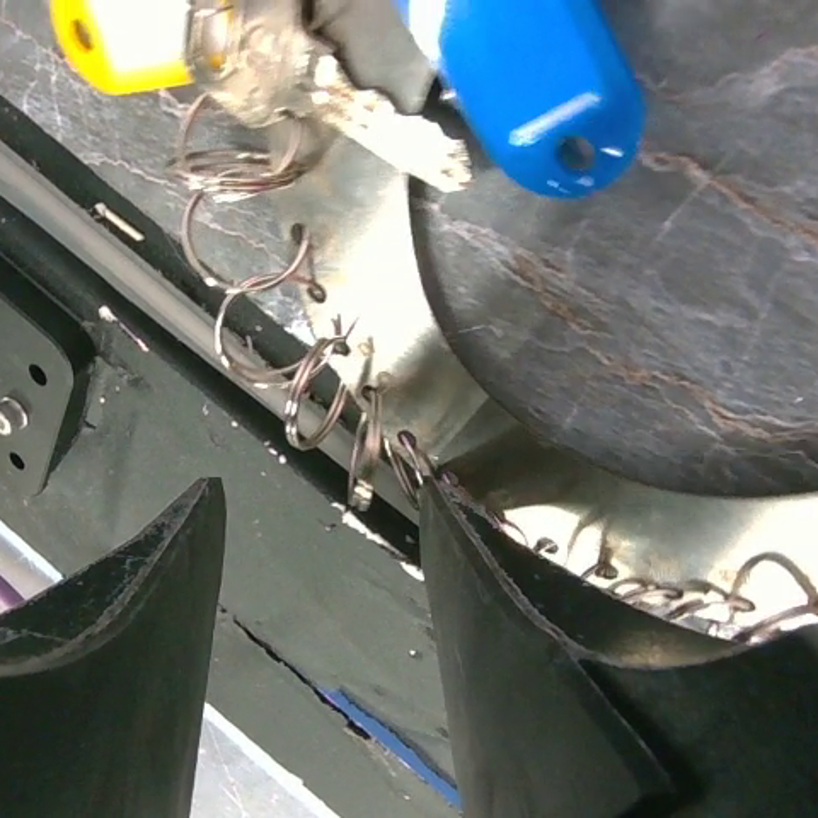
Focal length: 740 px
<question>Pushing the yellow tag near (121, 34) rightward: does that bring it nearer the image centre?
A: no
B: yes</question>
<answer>B</answer>
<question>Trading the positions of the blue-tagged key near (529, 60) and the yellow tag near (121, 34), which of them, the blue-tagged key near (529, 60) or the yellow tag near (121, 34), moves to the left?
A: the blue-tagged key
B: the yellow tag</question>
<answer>A</answer>
